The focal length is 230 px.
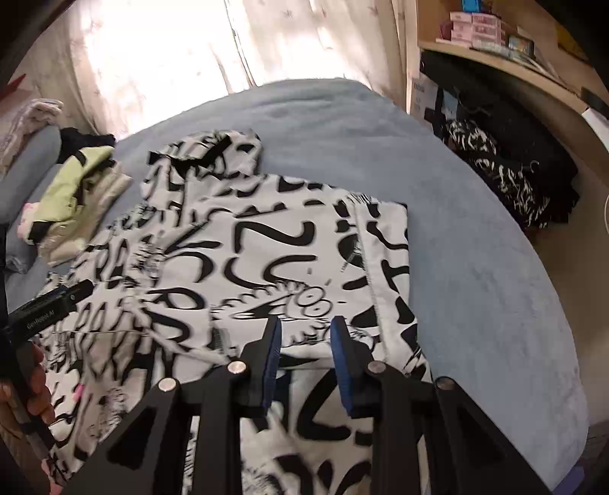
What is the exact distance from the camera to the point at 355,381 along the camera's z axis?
0.071m

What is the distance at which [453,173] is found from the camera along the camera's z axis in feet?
1.181

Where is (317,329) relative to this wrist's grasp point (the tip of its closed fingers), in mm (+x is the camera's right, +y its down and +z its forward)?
(9, 27, 86)

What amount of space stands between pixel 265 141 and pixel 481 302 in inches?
20.57

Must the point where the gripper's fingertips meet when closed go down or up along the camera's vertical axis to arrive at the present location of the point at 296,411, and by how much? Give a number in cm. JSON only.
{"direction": "down", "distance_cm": 9.3}

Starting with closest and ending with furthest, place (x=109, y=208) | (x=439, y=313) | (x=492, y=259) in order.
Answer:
1. (x=439, y=313)
2. (x=492, y=259)
3. (x=109, y=208)

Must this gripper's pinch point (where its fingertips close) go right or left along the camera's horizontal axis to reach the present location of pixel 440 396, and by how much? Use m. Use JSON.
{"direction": "right", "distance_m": 0.042}

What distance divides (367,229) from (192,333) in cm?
23.9

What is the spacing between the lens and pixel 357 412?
6.3 centimetres

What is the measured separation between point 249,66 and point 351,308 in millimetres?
1252

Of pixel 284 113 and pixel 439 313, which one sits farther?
pixel 284 113

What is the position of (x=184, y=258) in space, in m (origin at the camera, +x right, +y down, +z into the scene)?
(-0.168, -0.005, 0.291)

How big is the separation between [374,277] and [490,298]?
0.493ft

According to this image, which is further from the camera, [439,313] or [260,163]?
[260,163]

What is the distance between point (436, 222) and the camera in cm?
28.9

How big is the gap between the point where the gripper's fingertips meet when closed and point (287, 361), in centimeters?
7.9

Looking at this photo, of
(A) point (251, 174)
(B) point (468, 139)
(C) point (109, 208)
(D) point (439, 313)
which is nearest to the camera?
(D) point (439, 313)

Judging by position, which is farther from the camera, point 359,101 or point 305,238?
point 359,101

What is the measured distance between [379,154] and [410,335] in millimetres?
360

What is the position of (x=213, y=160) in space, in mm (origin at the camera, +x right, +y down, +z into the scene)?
(-193, -212, 424)

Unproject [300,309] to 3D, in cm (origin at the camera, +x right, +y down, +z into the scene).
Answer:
(-0.6, 4.8, 23.6)

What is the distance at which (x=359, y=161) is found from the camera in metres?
0.397

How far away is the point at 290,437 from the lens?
0.514ft

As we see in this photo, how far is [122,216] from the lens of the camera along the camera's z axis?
40.3cm

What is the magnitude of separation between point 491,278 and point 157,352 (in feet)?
1.379

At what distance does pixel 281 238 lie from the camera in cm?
29.9

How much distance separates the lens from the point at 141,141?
0.749 m
